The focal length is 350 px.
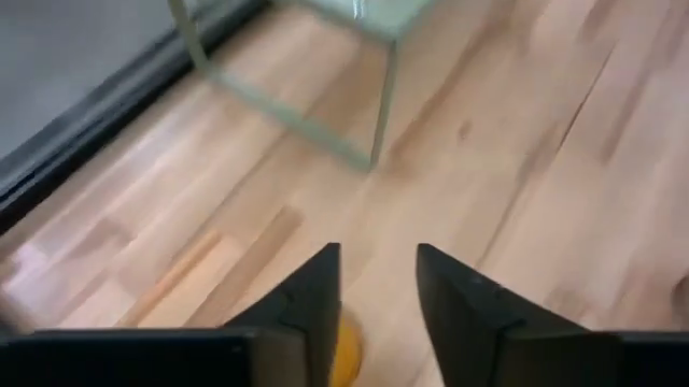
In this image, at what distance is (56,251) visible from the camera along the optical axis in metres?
0.30

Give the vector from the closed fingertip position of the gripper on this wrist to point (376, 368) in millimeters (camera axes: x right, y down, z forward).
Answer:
(11, 104, 140)

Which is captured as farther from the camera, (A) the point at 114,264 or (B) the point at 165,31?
(B) the point at 165,31

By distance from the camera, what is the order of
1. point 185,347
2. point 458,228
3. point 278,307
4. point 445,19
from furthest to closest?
point 445,19 → point 458,228 → point 278,307 → point 185,347

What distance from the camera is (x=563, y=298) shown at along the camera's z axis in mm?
261

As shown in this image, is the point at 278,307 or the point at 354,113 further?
the point at 354,113

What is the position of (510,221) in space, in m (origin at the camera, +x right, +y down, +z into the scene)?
(0.134, 0.020, 0.286)

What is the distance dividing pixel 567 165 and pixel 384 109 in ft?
0.58

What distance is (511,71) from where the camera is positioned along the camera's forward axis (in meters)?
0.34

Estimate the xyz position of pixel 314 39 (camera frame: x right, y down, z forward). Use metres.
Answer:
(-0.035, -0.171, 0.374)

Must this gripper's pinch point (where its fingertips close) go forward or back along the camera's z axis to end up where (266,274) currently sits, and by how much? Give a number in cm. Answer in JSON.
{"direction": "forward", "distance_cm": 17.0}

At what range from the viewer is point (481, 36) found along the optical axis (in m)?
0.36

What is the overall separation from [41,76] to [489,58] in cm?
47.1

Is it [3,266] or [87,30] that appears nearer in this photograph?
[3,266]

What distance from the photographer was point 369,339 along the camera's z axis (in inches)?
10.15

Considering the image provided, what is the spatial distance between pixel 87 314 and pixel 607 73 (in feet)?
1.68

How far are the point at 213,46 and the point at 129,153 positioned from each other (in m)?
0.14

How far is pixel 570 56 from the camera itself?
348mm

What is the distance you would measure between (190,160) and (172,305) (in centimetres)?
13.0

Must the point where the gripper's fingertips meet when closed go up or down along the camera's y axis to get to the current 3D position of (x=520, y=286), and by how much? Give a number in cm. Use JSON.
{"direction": "down", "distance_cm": 4.9}

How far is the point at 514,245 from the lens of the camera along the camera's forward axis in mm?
278

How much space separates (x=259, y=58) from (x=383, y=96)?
190 millimetres

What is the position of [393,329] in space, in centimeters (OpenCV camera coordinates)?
(3.4, 9.9, 25.9)

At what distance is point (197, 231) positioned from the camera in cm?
29.6

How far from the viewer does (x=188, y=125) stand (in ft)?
1.11

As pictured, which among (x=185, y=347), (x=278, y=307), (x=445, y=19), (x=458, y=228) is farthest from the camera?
(x=445, y=19)

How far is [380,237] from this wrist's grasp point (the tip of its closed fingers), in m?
0.18
